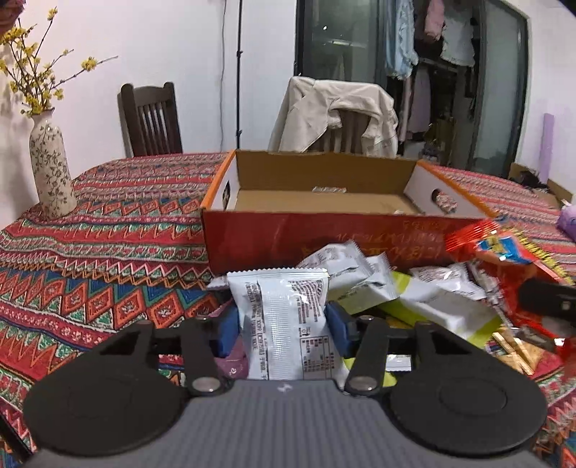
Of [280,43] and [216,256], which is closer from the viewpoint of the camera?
[216,256]

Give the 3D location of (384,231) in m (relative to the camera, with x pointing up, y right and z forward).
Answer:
(0.008, 0.091, 0.240)

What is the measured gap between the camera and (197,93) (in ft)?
4.225

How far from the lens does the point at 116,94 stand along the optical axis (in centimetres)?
62.5

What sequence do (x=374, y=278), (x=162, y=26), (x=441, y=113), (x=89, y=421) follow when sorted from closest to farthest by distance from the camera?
(x=89, y=421) < (x=374, y=278) < (x=162, y=26) < (x=441, y=113)

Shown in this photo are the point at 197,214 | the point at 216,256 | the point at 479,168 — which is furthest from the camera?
the point at 479,168

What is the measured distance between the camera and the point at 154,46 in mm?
764

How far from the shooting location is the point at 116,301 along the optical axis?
0.214 meters

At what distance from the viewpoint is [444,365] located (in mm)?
60

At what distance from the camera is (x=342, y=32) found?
1.594 m

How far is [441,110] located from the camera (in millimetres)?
3076

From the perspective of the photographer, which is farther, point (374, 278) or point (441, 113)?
point (441, 113)

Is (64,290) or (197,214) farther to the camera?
(197,214)

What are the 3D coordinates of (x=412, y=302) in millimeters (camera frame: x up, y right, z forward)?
(-45, 91, 176)

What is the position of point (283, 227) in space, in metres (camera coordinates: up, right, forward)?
(0.010, -0.003, 0.232)

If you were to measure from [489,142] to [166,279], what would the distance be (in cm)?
293.9

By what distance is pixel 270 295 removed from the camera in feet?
0.465

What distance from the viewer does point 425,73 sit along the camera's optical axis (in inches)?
101.67

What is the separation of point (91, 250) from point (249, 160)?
0.277m

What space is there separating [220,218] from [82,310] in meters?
0.165

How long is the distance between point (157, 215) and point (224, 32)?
5.381 feet

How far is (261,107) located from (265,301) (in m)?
1.842

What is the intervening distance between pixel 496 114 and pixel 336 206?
2.665 m
